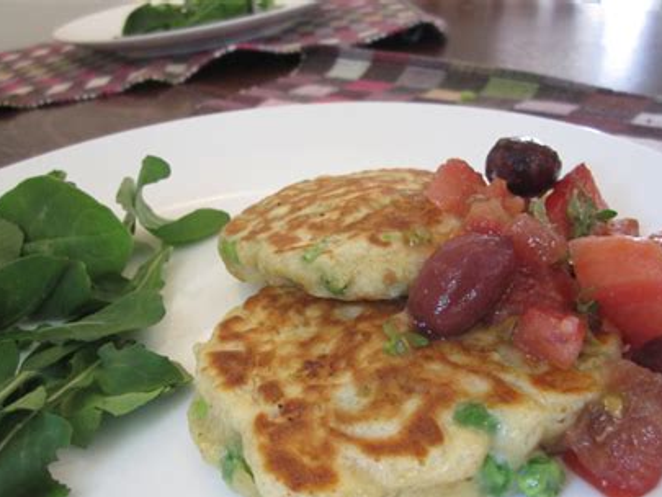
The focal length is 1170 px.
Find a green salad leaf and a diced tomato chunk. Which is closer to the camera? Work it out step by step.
Green salad leaf: at (66, 224), depth ≈ 29.6 cm
Diced tomato chunk: at (628, 434), depth ≈ 22.9 cm
Compare the depths: 22.9 < 29.6
Closer: diced tomato chunk
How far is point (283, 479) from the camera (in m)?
0.219
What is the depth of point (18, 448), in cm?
23.5
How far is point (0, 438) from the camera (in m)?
0.240
